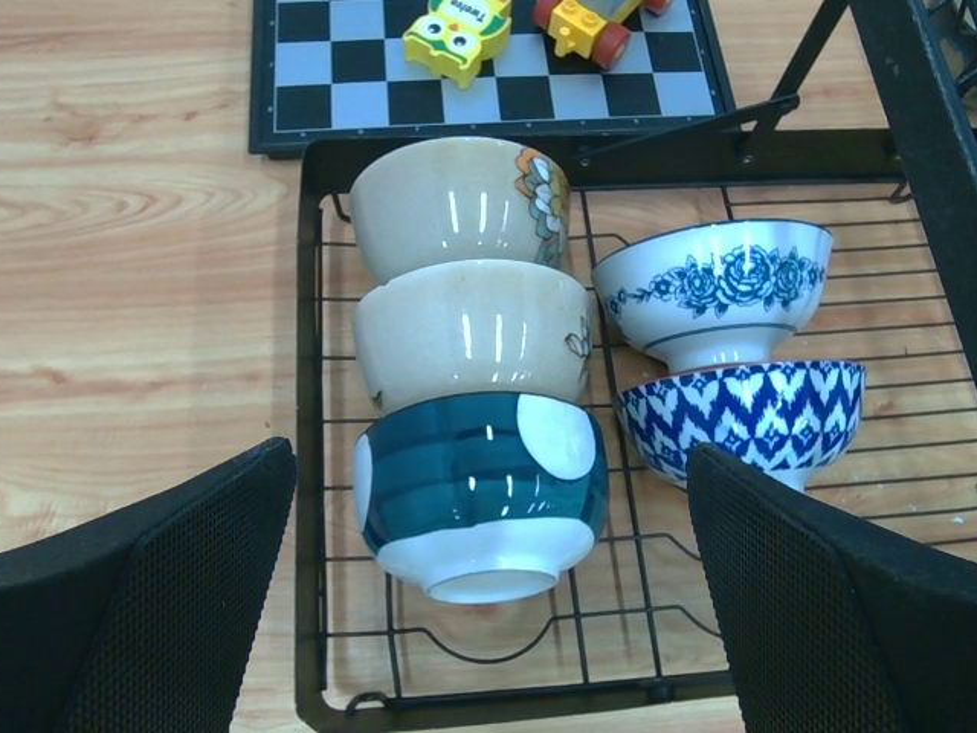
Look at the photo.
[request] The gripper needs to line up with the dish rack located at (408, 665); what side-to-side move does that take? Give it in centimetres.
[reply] left 4.1 cm
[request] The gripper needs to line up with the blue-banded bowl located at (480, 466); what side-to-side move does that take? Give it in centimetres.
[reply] left 0.4 cm
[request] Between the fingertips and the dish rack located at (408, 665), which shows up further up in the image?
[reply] the fingertips
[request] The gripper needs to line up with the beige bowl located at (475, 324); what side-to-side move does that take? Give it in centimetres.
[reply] left 0.7 cm
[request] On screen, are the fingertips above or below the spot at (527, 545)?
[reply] above
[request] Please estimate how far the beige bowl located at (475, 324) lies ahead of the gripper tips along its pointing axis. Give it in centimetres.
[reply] 10.7 cm
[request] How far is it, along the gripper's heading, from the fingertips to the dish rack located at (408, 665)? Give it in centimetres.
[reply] 1.8 cm
